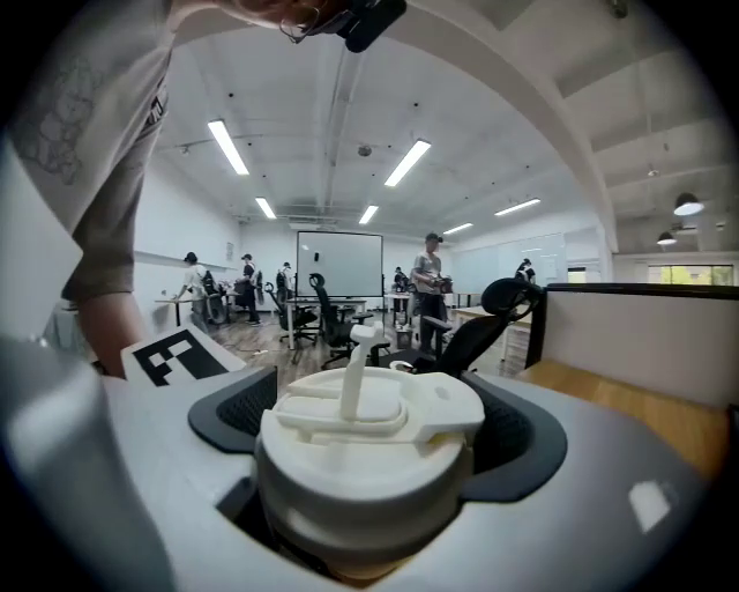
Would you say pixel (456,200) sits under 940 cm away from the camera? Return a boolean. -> True
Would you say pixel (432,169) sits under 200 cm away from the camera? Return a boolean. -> False
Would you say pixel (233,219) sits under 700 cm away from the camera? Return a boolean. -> True
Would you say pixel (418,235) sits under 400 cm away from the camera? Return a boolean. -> False
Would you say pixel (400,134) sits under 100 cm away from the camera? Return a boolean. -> False
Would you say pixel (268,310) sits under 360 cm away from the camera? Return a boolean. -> False
